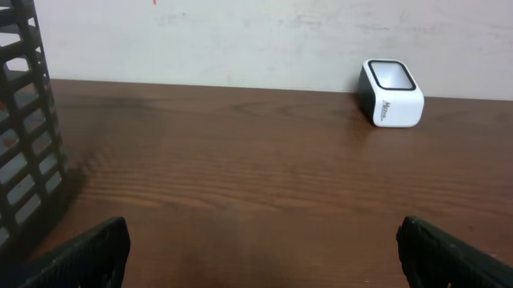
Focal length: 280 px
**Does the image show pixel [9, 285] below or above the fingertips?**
Pixel [9, 285] appears below the fingertips in the image.

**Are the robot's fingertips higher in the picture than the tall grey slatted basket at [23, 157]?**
No.

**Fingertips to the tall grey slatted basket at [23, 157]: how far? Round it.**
That's about 11 inches.

